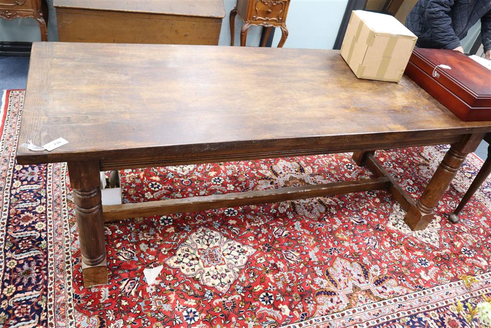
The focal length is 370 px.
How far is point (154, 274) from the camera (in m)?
1.872
